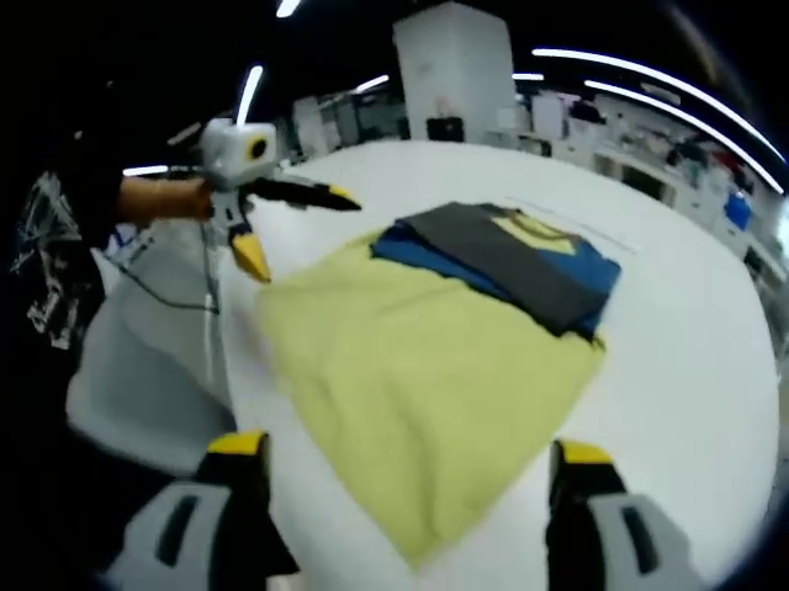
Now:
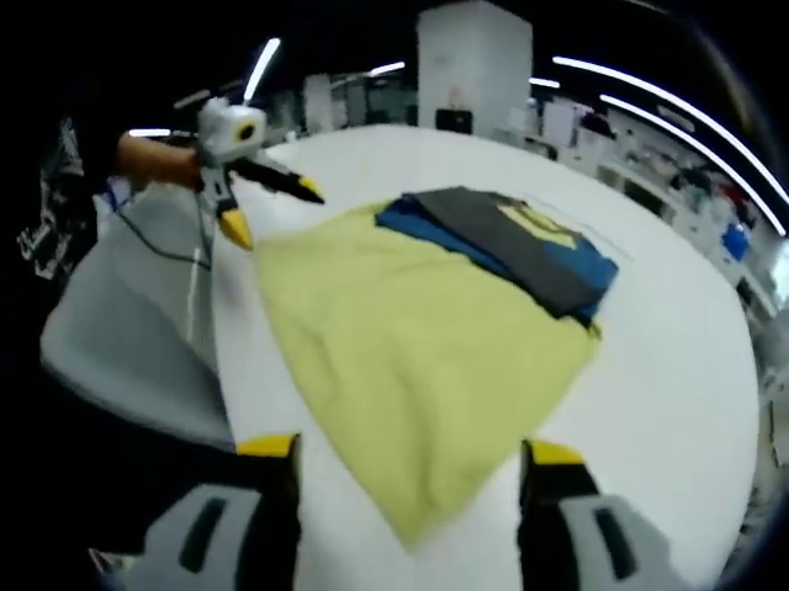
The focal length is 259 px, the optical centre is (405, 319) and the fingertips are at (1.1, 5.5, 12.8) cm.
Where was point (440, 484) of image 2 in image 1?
[444, 514]
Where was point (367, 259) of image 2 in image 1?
[365, 295]
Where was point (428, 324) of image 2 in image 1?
[426, 358]
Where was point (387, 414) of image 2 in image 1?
[390, 450]
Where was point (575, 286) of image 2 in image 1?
[574, 296]
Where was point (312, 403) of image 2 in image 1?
[321, 442]
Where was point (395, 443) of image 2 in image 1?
[399, 478]
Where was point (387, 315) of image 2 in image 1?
[386, 353]
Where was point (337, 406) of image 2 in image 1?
[342, 444]
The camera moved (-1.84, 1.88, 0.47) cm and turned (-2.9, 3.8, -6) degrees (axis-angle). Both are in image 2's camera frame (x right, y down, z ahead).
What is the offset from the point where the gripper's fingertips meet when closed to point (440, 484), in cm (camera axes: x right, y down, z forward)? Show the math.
In image 1: (444, 514)
Lens distortion: too large to triangulate
Depth by eye ≈ 12.9 cm
Right of the camera ≈ 2.1 cm
Down from the camera ≈ 9.7 cm
Offset = (right, down, depth) − fingertips = (2.1, 9.7, 12.9) − (1.1, 5.5, 12.8) = (1.0, 4.2, 0.1) cm
If I closed now, would that point be between the fingertips? no
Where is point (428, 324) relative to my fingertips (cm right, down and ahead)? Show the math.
In image 1: (426, 358)
Lens distortion: small
With the camera's turn undone = (426, 358) rotated by (2.9, -3.8, 6) degrees = (405, 346)
Parallax in x = 405 − 428 = -23 px
Pixels from centre = 405 − 405 = 0 px
Depth = (focal length × move right − pixels from centre × move ahead) / parallax = (259 × (-1.84) − 0 × 0.47) / (-23) = (-476.56 − 0) / (-23) = -476.56 / (-23) = 20.7 cm
Right of the camera = (x − centre x) × depth / focal length = (428 − 405) × 20.7 / 259 = 1.8 cm
Down from the camera = (y − centre y) × depth / focal length = (324 − 319) × 20.7 / 259 = 0.4 cm
Offset = (right, down, depth) − fingertips = (1.8, 0.4, 20.7) − (1.1, 5.5, 12.8) = (0.7, -5.1, 7.9) cm
If I closed now, would that point be between the fingertips? no
